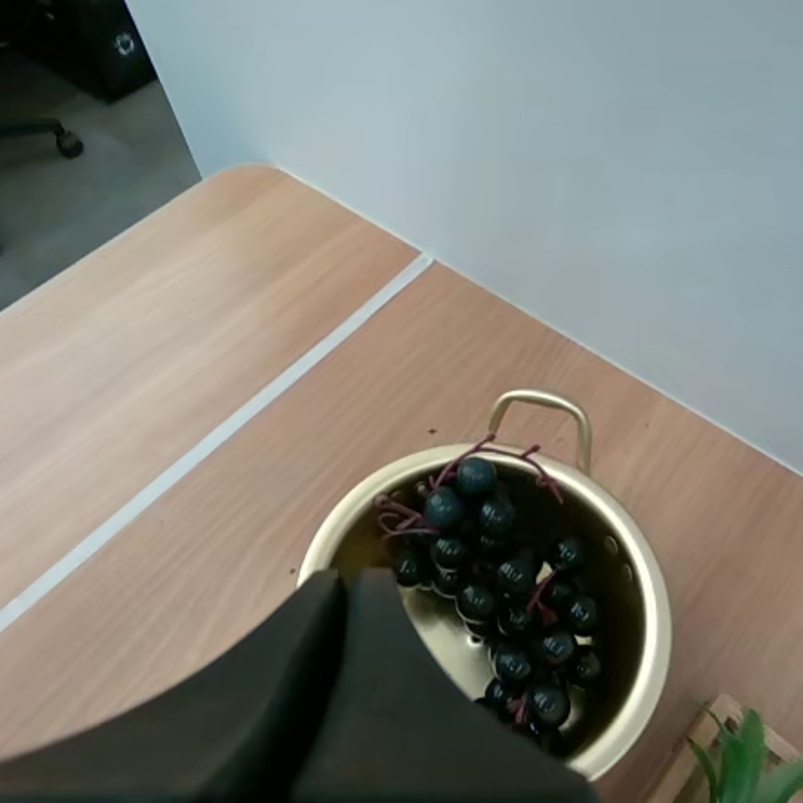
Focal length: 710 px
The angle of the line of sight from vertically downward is 35 deg.
